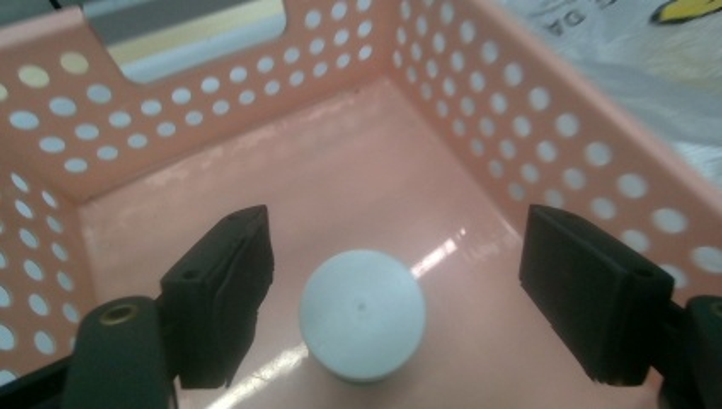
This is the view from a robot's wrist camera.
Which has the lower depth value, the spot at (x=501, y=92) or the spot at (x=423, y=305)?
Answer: the spot at (x=423, y=305)
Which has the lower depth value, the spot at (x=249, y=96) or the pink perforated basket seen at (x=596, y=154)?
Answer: the pink perforated basket seen at (x=596, y=154)
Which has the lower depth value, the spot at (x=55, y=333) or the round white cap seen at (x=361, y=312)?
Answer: the round white cap seen at (x=361, y=312)
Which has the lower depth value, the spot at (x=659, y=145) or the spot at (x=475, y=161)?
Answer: the spot at (x=659, y=145)
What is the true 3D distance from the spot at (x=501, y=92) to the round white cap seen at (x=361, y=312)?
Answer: roughly 11.1 cm
